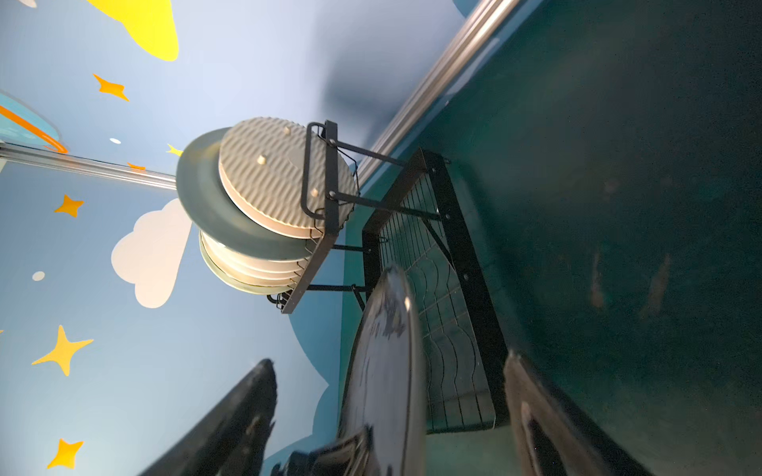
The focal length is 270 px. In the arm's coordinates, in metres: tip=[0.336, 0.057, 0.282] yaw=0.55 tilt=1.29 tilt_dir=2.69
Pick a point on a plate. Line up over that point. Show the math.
Plate: pixel (215, 214)
Going straight down, the gripper lands at: (684, 364)
Error right in the image ≈ -0.235 m
Error up in the image ≈ 0.149 m
Image right, in the arm's axes = (cos(yaw), sin(yaw)) = (cos(0.55), sin(0.55)) = (0.853, 0.523)
Image up, in the arm's axes = (-sin(yaw), cos(yaw)) = (-0.523, 0.853)
Move = error right · image right + error up · image up = -0.235 · (0.853, 0.523) + 0.149 · (-0.523, 0.853) = (-0.278, 0.004) m
Target = tip + move = (0.336, 0.057) + (-0.278, 0.004) = (0.058, 0.061) m
Length of the move = √((-0.278)² + 0.004²) = 0.278 m
Already lined up (within 0.02 m)? 0.278 ≥ 0.02, so no
